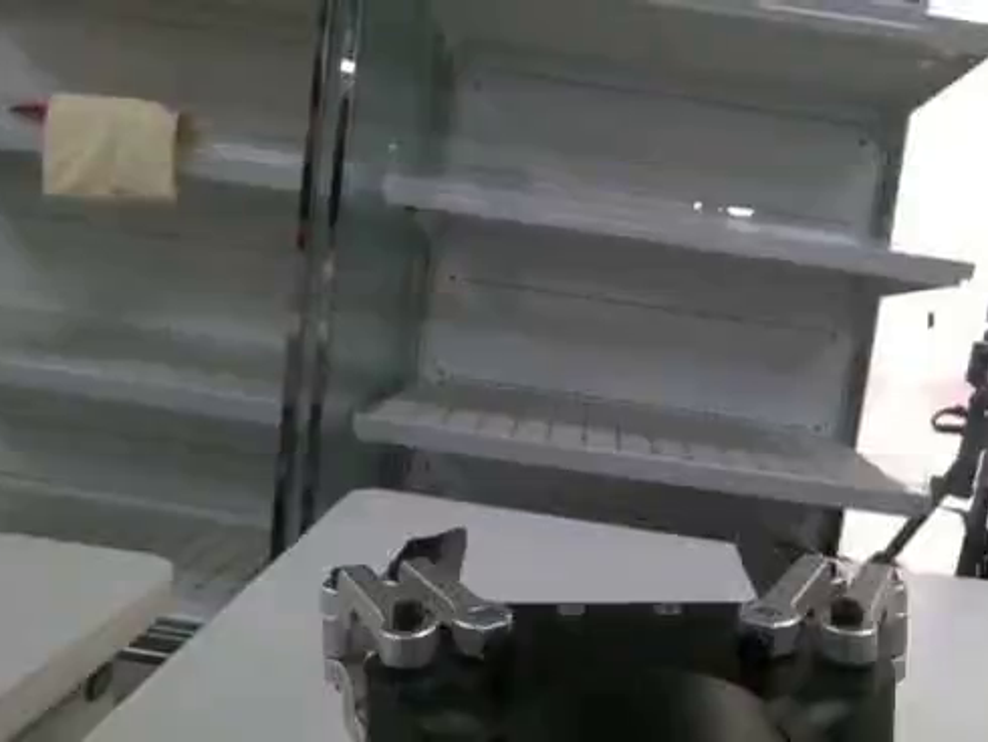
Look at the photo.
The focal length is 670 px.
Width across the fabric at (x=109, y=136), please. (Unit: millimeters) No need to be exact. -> Roughly 187 millimeters.
